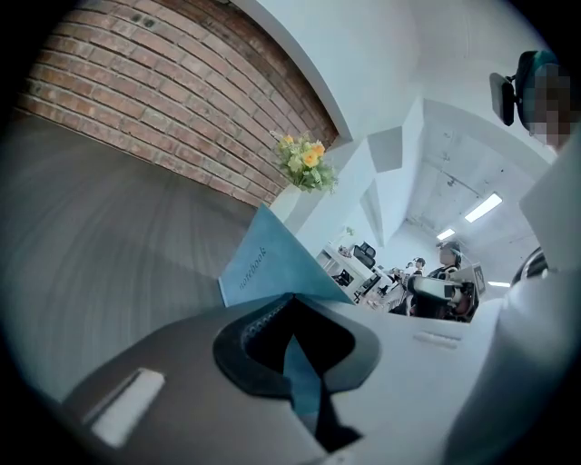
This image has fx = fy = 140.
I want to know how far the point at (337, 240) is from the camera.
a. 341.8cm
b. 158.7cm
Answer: b.
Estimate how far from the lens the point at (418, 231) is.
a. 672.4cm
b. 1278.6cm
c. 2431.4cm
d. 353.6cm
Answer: d.
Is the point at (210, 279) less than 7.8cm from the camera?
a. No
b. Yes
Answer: a.
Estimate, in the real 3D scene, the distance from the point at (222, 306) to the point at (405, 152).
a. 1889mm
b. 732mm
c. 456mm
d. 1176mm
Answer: d.
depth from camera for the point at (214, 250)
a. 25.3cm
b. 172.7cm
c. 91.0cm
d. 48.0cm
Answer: a.
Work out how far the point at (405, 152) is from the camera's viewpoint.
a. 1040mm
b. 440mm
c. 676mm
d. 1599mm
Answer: c.
